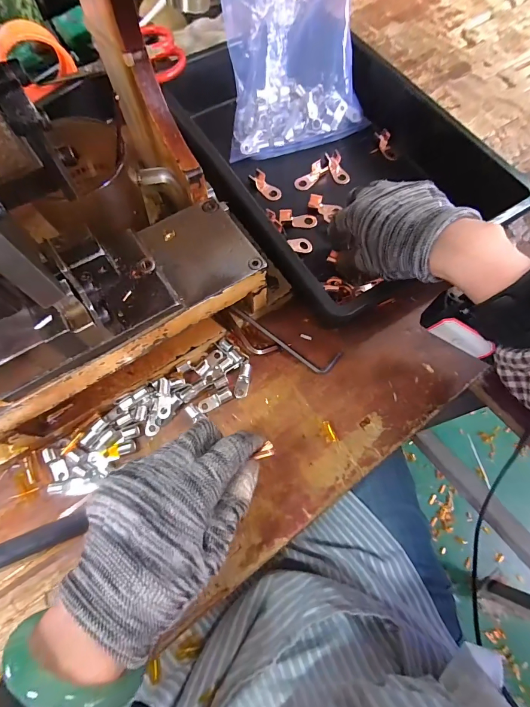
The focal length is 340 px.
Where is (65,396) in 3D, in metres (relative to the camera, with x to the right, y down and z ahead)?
(-0.146, 0.031, 0.249)

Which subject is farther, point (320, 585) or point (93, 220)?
point (320, 585)

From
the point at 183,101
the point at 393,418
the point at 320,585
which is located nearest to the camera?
the point at 393,418

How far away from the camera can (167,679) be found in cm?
33.7

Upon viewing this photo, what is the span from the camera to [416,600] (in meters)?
0.381

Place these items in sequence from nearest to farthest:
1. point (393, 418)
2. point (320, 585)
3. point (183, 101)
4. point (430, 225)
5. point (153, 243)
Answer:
point (430, 225)
point (153, 243)
point (393, 418)
point (320, 585)
point (183, 101)

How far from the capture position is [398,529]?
0.432m

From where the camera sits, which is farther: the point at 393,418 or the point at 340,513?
the point at 340,513

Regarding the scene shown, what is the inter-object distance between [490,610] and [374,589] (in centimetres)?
66.1

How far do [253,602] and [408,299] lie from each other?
14.17 inches

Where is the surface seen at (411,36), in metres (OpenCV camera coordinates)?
(0.222, -0.479, 0.513)

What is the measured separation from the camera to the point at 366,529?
434mm

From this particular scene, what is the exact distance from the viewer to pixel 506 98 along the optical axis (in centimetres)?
46.9

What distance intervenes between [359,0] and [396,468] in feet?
2.432

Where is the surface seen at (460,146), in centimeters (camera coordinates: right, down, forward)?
(20.7, -21.9, 35.9)

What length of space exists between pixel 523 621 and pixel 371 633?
79.0 cm

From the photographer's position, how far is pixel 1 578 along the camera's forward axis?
0.265 meters

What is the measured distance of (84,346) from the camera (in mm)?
224

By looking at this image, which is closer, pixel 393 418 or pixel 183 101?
pixel 393 418

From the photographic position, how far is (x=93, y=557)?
17.9cm

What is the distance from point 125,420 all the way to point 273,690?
261 millimetres

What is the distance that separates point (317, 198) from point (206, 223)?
6.51 inches

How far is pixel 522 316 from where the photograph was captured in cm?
21.8
